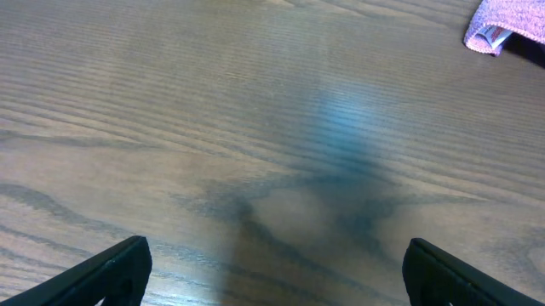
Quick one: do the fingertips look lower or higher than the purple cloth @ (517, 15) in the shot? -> Lower.
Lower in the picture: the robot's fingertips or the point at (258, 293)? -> The point at (258, 293).
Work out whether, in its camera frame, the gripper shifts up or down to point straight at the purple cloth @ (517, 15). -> up
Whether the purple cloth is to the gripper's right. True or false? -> True.
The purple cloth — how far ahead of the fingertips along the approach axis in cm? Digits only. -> 21.3
